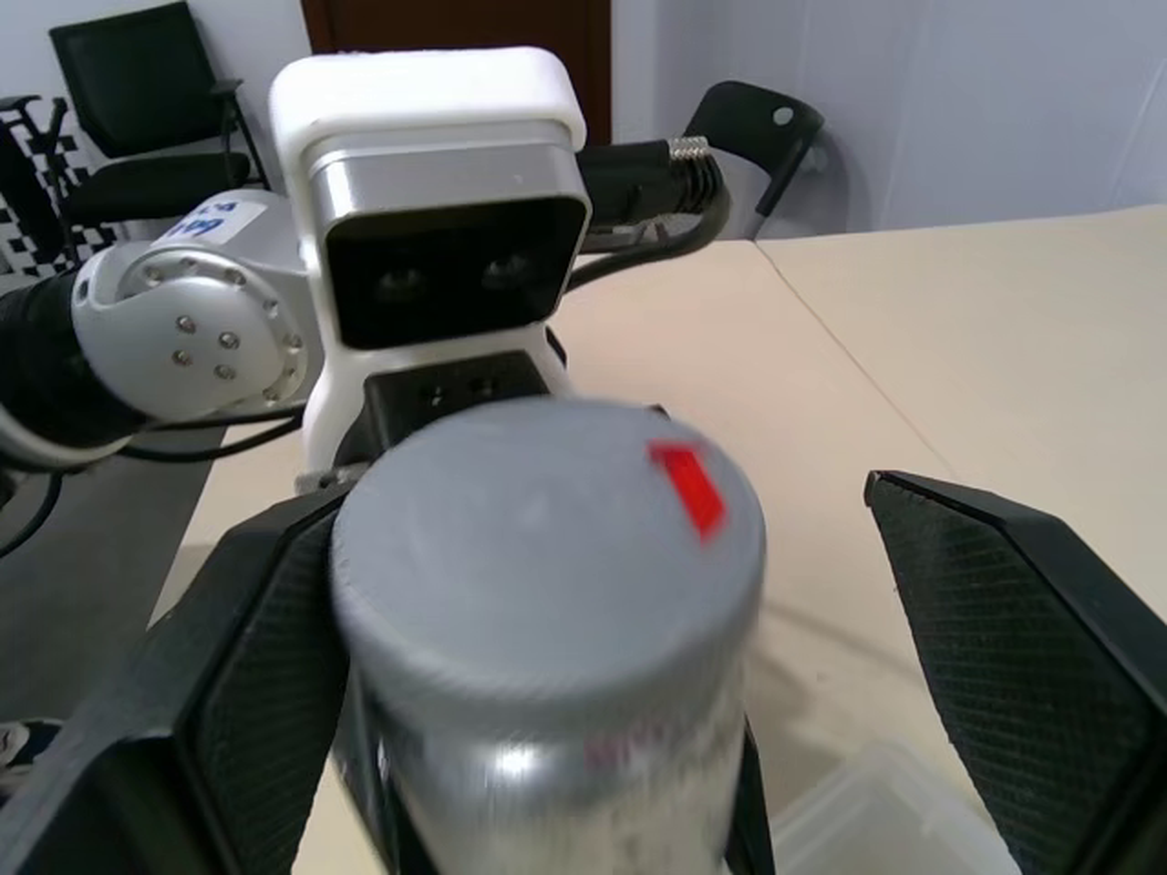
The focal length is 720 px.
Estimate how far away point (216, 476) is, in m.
0.385
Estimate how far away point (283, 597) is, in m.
0.070
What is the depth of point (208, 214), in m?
0.206
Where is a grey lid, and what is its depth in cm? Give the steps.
Position in the image: (529, 584)
Endpoints: (332, 566), (763, 566)
Size in pixels = 763 - 332 = 431 px
True size: about 4.6 cm
Distance = focal length * true size / size in pixels = 720 * 4.6 / 431 = 7.7 cm
